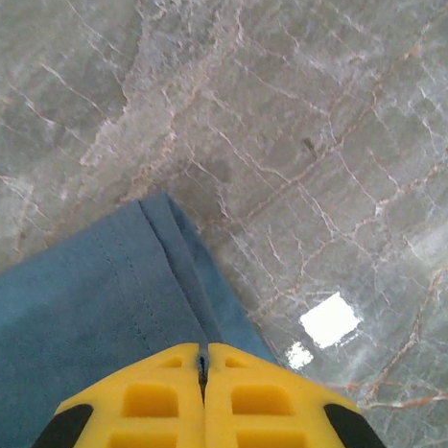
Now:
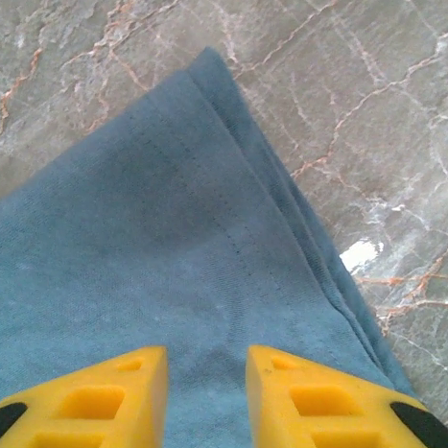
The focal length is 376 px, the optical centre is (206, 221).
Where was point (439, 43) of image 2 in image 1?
[377, 208]
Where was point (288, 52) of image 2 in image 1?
[266, 210]
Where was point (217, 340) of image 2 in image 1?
hidden
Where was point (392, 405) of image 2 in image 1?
on the gripper
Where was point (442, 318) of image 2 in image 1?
[391, 419]
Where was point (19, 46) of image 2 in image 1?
[63, 199]
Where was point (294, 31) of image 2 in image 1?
[271, 196]
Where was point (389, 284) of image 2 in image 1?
[346, 389]
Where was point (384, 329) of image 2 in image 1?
hidden
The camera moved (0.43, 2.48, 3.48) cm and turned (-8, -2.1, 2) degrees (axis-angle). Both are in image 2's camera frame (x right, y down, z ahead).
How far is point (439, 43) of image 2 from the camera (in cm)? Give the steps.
In image 1: (377, 208)
Lens distortion: small
Without the rotation = (377, 208) rotated by (8, 2.1, -2) degrees = (395, 148)
Shift in y = 148 - 43 = 105 px
Pixels from centre = 148 - 221 = -73 px
Depth = (focal length · move down - pixels from centre · move ahead) / shift = (376 · 2.48 - (-73) · 3.48) / 105 = (932.48 - (-254.04)) / 105 = 1186.52 / 105 = 11.3 cm
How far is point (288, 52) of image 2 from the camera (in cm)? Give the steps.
In image 1: (266, 210)
Lens distortion: small
Without the rotation = (266, 210) rotated by (8, 2.1, -2) degrees = (280, 154)
Shift in y = 154 - 52 = 102 px
Pixels from centre = 154 - 221 = -67 px
Depth = (focal length · move down - pixels from centre · move ahead) / shift = (376 · 2.48 - (-67) · 3.48) / 102 = (932.48 - (-233.16)) / 102 = 1165.64 / 102 = 11.4 cm
